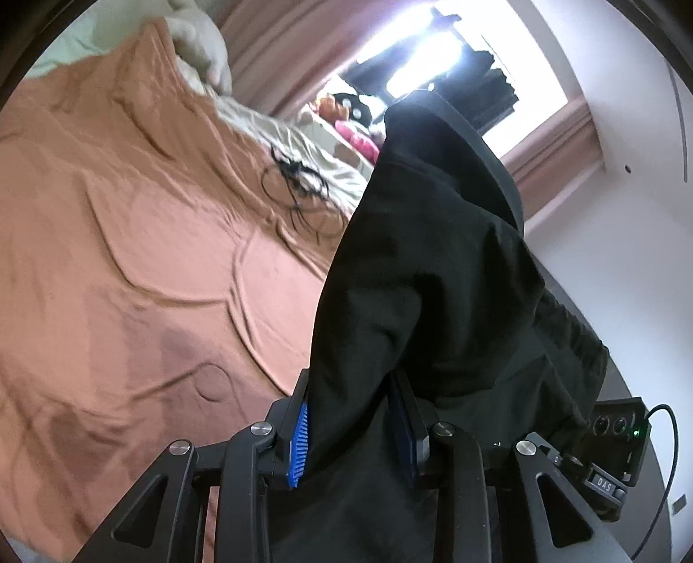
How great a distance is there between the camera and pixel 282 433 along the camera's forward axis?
73mm

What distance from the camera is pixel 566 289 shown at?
1436 millimetres

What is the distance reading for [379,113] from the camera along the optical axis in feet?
7.106

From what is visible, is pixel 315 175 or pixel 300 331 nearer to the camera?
pixel 300 331

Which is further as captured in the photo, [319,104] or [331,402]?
[319,104]

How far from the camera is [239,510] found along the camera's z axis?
4.1 cm

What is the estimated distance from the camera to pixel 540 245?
1.751 meters

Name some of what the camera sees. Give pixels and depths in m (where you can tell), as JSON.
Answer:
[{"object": "bright window", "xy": [431, 59]}, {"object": "black garment", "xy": [428, 280], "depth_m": 0.102}]

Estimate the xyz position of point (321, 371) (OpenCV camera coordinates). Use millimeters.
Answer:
(-9, 33, 100)

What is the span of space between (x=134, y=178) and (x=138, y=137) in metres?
0.186

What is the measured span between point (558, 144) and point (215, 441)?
2.312m

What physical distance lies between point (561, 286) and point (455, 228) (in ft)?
6.463

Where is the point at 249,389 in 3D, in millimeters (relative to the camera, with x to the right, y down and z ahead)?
(-138, 151, 354)

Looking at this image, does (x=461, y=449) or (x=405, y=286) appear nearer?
(x=461, y=449)

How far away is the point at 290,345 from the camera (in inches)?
18.71

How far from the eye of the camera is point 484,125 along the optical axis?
1.721 meters

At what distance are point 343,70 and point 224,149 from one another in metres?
1.018

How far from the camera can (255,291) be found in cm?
50.3
